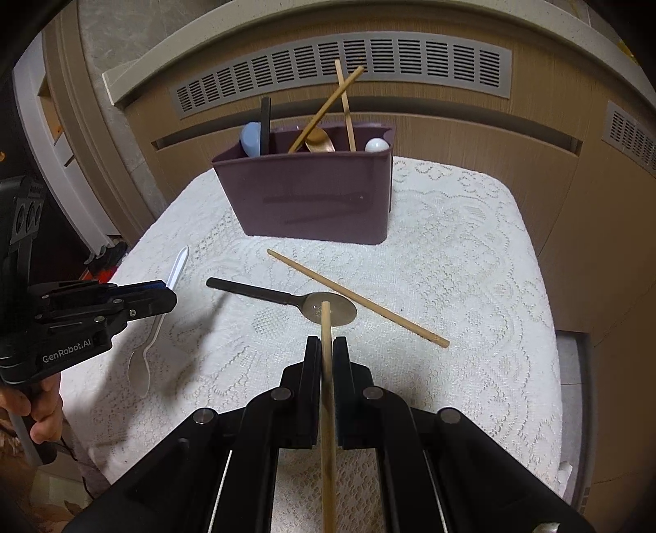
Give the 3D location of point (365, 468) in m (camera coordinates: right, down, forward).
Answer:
(0.026, 0.127, 0.133)

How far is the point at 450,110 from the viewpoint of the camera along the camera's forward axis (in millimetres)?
276

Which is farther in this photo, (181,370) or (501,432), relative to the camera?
(181,370)

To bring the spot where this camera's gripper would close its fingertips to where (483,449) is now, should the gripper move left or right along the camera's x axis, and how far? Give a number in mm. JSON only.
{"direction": "right", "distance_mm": 42}

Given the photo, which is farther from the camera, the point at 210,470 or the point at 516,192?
the point at 516,192

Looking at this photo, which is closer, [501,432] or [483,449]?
[483,449]

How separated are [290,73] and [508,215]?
0.374 m

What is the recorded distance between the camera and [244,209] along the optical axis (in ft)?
0.883

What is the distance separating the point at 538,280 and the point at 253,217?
326 mm

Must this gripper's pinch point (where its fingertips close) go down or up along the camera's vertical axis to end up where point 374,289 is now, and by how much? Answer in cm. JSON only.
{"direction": "up", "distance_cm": 2.6}

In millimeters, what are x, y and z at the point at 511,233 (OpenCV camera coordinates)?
(223, -54, 242)

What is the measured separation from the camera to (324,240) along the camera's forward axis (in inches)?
10.80

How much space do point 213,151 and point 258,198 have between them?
312mm

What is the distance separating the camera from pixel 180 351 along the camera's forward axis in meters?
0.210

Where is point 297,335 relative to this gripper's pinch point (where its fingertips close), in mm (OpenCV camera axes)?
(-26, 11, 78)

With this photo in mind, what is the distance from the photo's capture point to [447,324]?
0.630ft

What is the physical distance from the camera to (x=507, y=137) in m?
0.260

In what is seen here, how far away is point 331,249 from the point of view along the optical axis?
266 mm

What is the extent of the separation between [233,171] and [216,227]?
0.398ft

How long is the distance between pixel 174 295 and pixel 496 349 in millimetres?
257

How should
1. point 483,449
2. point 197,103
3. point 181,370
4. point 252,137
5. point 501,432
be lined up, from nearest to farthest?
point 483,449 < point 501,432 < point 181,370 < point 252,137 < point 197,103

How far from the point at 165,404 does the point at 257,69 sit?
0.466 meters

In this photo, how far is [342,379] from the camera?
0.301 feet

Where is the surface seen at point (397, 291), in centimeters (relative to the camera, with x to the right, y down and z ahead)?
(6.3, 1.2, 22.0)

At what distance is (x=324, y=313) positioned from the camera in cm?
14.8

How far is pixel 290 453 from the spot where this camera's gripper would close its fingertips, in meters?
0.092

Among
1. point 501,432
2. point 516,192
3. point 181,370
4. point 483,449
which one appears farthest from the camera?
point 516,192
